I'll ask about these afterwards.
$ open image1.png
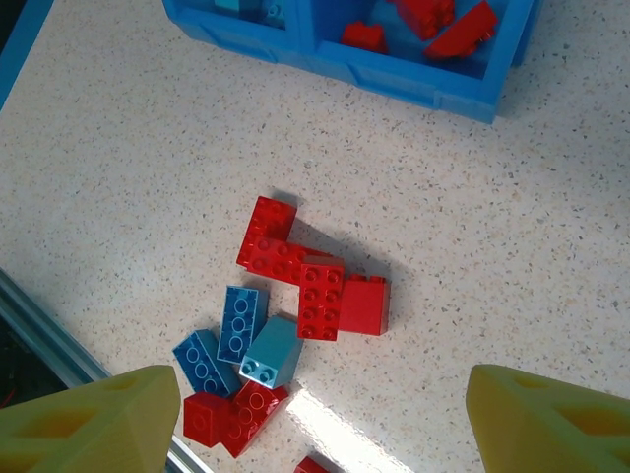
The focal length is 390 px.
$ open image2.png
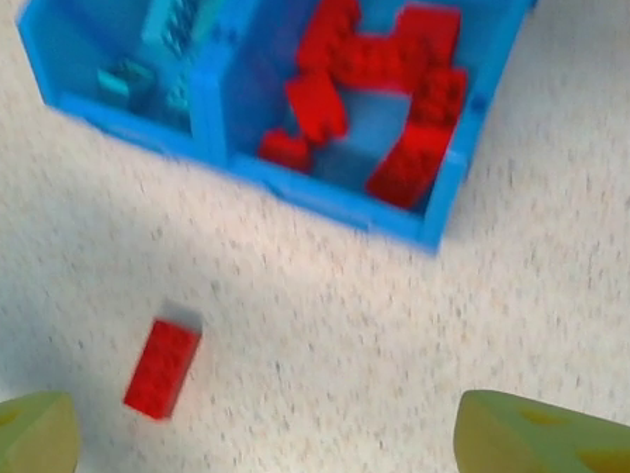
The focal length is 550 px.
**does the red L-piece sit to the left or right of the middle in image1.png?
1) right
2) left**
1

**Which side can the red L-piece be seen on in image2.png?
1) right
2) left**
2

